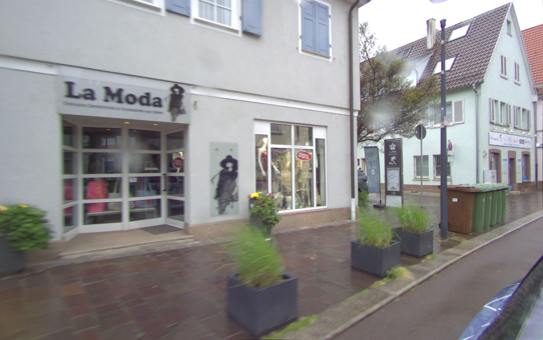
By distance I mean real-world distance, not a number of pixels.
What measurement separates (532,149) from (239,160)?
2311 centimetres

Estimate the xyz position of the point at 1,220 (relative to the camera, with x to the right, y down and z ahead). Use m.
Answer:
(-3.38, 0.66, 3.57)

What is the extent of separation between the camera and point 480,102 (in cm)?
1546

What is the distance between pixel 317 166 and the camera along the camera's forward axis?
7.78 metres

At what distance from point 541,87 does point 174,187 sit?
2942 cm

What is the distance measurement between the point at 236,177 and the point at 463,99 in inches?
633

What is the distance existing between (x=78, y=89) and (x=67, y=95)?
0.19 metres

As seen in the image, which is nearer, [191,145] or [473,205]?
[191,145]

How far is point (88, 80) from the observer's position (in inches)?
185

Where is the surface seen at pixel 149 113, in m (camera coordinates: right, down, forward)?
(-2.21, -0.95, 5.23)

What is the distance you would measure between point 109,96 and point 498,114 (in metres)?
20.4

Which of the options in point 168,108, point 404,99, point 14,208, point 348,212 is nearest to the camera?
point 14,208

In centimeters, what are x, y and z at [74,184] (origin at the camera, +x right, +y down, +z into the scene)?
(-402, 36, 583)

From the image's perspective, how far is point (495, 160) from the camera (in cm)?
1694

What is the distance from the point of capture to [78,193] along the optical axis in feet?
18.8

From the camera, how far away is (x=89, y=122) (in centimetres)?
578

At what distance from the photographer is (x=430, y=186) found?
17.9m

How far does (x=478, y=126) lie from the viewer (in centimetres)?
1557

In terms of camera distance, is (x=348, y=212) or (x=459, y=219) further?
(x=348, y=212)

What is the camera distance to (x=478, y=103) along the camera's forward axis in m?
15.5

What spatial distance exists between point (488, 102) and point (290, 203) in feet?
49.5

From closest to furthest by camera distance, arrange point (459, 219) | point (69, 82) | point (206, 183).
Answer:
1. point (69, 82)
2. point (206, 183)
3. point (459, 219)

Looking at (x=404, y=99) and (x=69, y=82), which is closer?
(x=69, y=82)
